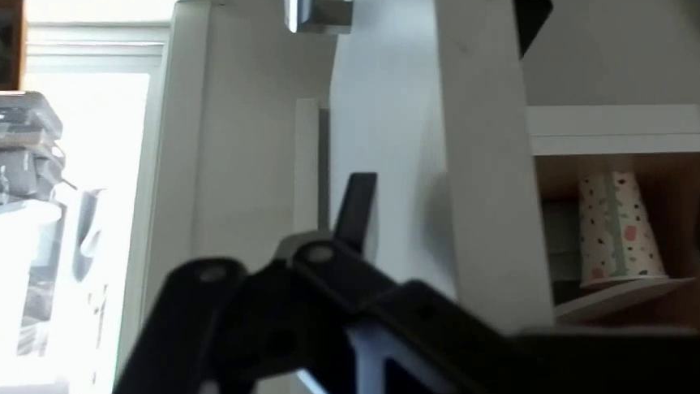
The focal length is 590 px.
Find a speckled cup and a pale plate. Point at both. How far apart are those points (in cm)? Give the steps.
Speckled cup: pixel (620, 223), depth ≈ 59.3 cm
Pale plate: pixel (623, 299), depth ≈ 61.7 cm
Gap across the image ≈ 8.3 cm
Depth gap = 61.7 − 59.3 = 2.4 cm
Distance = √(gap across the image² + depth gap²) = √(8.3² + 2.4²) = 8.6 cm
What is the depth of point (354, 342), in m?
0.10
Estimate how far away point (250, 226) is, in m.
0.83
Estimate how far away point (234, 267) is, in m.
0.11
